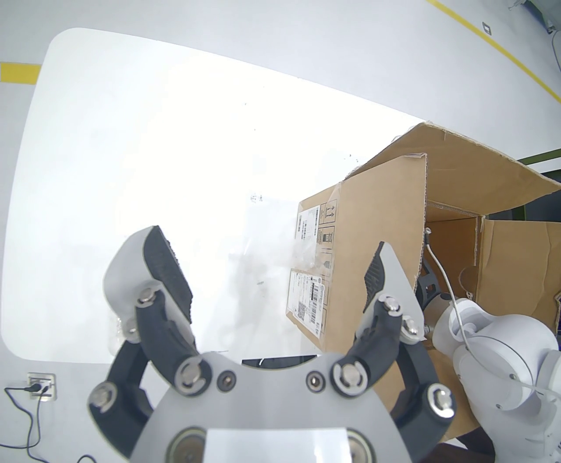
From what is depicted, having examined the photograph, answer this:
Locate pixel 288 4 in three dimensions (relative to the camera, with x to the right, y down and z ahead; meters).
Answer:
(0.088, -1.340, 1.128)

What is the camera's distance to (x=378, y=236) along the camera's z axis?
8.04 inches

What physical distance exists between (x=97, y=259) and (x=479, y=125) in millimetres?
2514

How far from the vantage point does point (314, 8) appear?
1.176 m

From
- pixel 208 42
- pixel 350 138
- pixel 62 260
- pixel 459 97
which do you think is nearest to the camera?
pixel 62 260

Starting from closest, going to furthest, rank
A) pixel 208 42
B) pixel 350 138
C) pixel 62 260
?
pixel 62 260, pixel 350 138, pixel 208 42

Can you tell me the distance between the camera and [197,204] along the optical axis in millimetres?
386

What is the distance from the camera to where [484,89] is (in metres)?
1.627

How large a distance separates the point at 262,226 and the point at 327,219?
150 mm

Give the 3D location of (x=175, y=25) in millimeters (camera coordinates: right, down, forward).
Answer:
(-480, -1027, 950)

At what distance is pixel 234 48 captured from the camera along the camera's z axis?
1.032 m

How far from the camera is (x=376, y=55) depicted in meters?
1.293

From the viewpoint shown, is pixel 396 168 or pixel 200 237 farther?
pixel 200 237

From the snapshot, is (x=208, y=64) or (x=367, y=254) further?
(x=208, y=64)

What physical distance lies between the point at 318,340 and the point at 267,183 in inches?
11.63

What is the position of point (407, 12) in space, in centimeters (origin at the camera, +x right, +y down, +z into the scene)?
(101.8, -166.9, 140.1)

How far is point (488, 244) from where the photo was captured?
1.115 feet

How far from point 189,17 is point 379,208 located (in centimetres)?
140.9

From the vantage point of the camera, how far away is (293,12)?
1.137 meters

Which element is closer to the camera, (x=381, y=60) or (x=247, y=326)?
(x=247, y=326)

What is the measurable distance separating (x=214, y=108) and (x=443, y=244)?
0.533 m

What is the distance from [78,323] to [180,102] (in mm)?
426

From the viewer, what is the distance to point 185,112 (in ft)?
1.263
